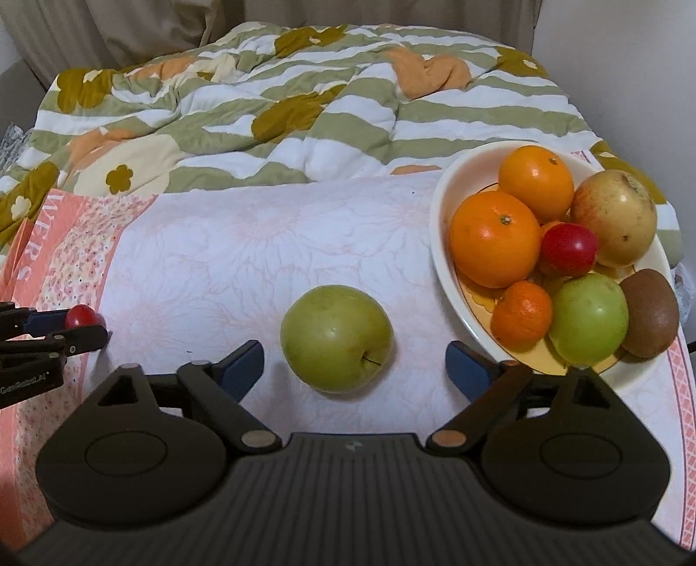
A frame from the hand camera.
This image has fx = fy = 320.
depth at the cream oval ceramic bowl at pixel (x=440, y=227): 183 mm
nearest to cam (the red tomato at pixel (x=568, y=249)|the spot at (x=266, y=96)): The red tomato at pixel (x=568, y=249)
the small mandarin at pixel (x=522, y=317)/the spot at (x=166, y=163) closer to camera: The small mandarin at pixel (x=522, y=317)
the pale white flower-patterned sheet at pixel (x=244, y=261) depth value: 217 mm
lens-to-large round green apple at pixel (x=336, y=337) distance: 142 mm
the spot at (x=324, y=187) or the spot at (x=626, y=260) nearer camera: The spot at (x=626, y=260)
front-most of the spot at (x=339, y=290), the spot at (x=264, y=335): The spot at (x=339, y=290)
Distance (the pale white flower-patterned sheet at pixel (x=244, y=261), the red tomato at pixel (x=568, y=249)): 204 mm
